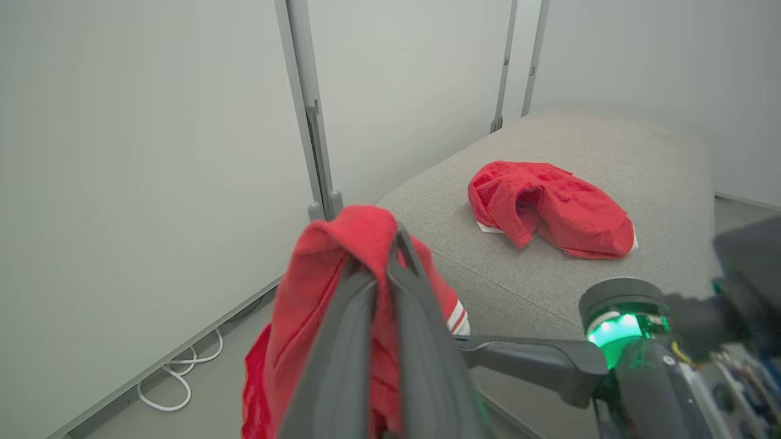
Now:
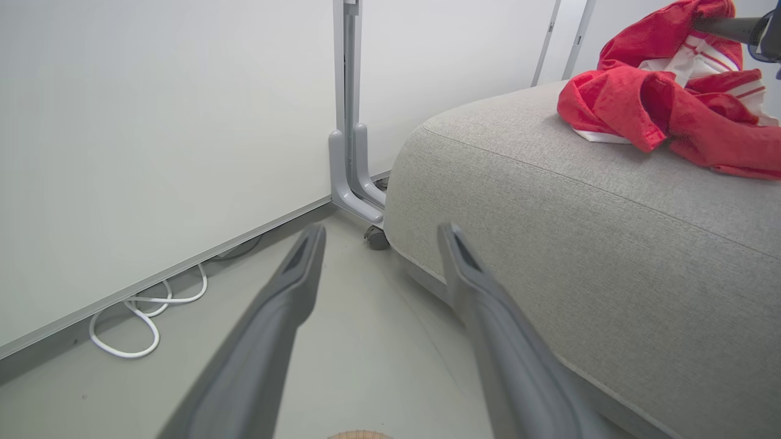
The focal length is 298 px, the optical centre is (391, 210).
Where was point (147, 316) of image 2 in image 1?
[180, 375]
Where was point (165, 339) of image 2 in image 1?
[195, 393]
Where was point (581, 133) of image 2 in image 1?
[478, 224]
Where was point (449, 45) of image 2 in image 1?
[407, 107]
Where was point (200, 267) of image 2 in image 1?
[217, 330]
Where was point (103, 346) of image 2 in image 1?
[149, 403]
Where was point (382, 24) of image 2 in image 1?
[341, 113]
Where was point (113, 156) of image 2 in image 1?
[143, 269]
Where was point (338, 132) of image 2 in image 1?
[315, 203]
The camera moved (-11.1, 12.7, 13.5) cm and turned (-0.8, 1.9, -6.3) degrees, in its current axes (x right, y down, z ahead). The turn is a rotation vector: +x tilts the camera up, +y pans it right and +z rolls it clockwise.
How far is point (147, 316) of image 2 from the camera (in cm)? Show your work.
Same point in image 1: (180, 375)
Lens distortion: too large to triangulate
Depth ≈ 52.0 cm
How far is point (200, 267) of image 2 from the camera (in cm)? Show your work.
Same point in image 1: (217, 330)
Lens distortion: small
With the camera's turn undone = (217, 330) rotated by (0.8, -1.9, 6.3) degrees = (192, 307)
Parallax in y = 307 − 267 = 40 px
Pixels from centre = 307 − 210 = 97 px
Depth = (focal length × move down − pixels from centre × move ahead) ÷ parallax = (298 × 12.7 − 97 × 13.5) ÷ 40 = (3784.6 − 1309.5) ÷ 40 = 2475.1 ÷ 40 = 61.9 cm
